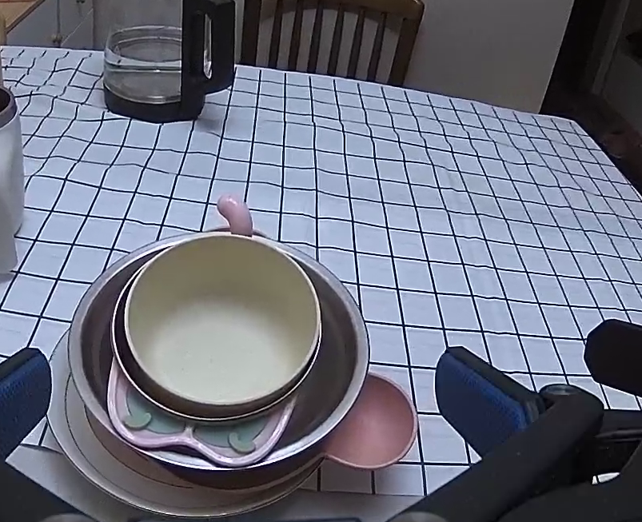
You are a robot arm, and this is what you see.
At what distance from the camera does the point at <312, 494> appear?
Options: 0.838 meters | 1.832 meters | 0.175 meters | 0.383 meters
0.383 meters
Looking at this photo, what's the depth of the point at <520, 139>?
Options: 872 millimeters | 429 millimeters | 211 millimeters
872 millimeters
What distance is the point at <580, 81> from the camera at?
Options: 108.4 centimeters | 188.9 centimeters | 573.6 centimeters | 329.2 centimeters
329.2 centimeters
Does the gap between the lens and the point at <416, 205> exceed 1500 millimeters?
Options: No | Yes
No
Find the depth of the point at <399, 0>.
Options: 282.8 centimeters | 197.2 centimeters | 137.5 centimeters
137.5 centimeters
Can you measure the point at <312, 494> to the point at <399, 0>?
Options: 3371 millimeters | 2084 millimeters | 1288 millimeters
1288 millimeters
